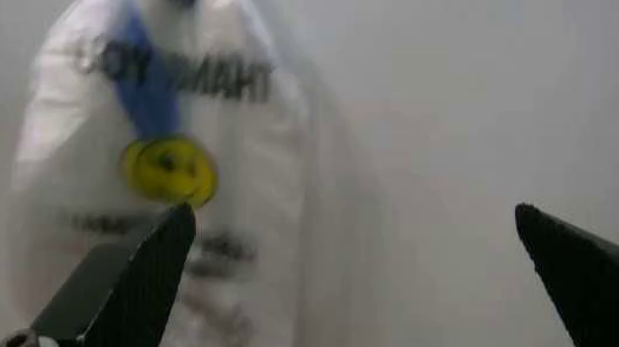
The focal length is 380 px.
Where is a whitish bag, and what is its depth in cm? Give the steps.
Pixel: (165, 102)
Edge pixels: (19, 143), (303, 165)
Apparent size = √((303 − 19)² + (165 − 143)²) = 285 px
True size ≈ 30.6 cm
Depth = focal length × true size / apparent size = 380 × 30.6 / 285 = 40.8 cm
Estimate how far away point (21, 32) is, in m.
0.481
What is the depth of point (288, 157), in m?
0.392
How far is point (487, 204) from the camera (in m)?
0.406
